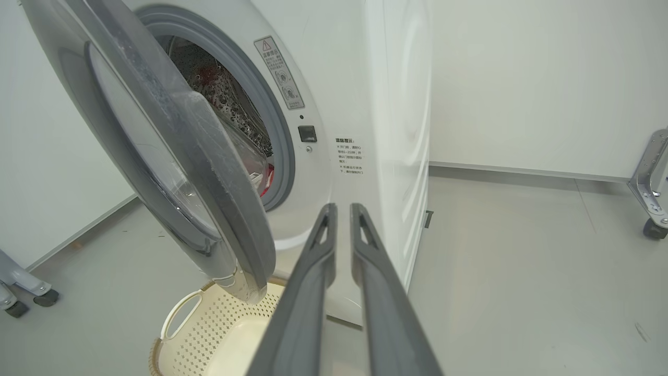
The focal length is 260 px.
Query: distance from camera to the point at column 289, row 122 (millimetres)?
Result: 327 millimetres
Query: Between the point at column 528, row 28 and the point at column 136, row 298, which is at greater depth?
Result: the point at column 136, row 298
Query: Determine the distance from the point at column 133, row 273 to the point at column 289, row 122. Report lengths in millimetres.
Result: 848 millimetres
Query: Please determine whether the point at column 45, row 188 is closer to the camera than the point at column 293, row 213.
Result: no
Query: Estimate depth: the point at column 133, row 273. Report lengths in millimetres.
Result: 832 millimetres
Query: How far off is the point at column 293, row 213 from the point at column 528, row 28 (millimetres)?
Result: 702 millimetres
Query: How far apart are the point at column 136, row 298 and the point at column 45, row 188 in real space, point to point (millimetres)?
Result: 543 millimetres
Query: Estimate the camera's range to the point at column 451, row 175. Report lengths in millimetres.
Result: 1000 millimetres
